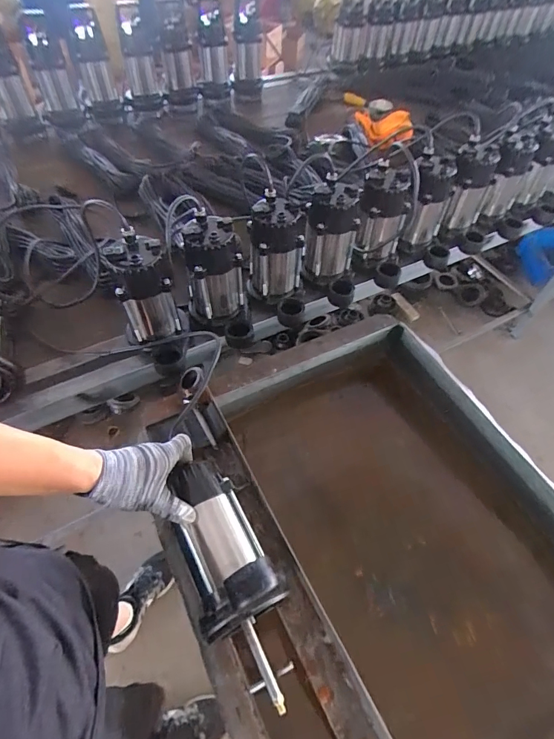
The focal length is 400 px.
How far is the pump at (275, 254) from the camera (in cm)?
76.8
